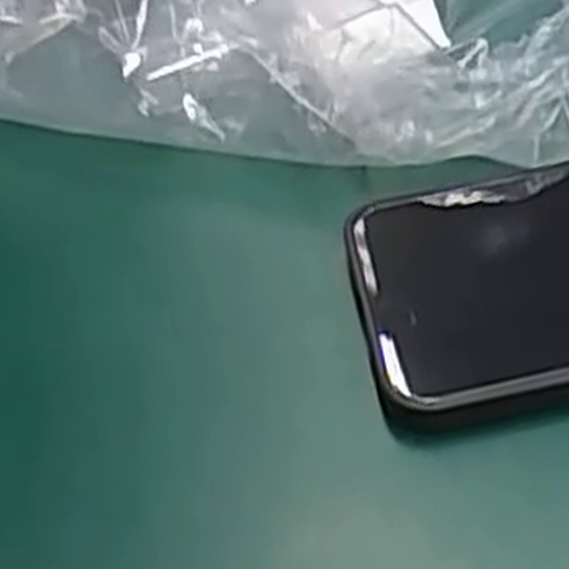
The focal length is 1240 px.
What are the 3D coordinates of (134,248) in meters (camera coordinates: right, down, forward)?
(-0.045, -0.011, 0.386)

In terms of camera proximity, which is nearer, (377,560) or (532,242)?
(377,560)

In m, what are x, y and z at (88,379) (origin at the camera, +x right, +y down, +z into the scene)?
(-0.052, 0.025, 0.353)

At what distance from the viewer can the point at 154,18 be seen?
433mm

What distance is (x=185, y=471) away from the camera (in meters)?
0.33

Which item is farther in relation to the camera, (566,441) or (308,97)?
(308,97)

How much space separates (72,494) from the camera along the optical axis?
334mm

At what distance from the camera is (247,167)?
39.8 cm

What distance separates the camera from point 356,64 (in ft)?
1.26

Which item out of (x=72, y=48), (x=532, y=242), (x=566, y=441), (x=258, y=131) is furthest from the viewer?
(x=72, y=48)

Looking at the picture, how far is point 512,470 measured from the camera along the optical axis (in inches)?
12.46

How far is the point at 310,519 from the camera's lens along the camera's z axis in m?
0.32

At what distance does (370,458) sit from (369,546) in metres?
0.02

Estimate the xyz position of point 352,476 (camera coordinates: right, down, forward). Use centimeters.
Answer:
(1.8, 4.8, 32.3)

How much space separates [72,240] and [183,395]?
0.264 feet

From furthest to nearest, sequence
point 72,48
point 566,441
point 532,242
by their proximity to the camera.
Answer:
point 72,48 > point 532,242 > point 566,441

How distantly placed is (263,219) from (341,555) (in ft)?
0.35

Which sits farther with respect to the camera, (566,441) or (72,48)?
(72,48)

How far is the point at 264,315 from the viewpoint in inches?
14.00

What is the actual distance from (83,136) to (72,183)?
1.6cm

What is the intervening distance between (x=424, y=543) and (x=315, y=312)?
7.0cm

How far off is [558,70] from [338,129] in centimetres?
7.5

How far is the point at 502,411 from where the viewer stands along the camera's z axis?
31.7 cm
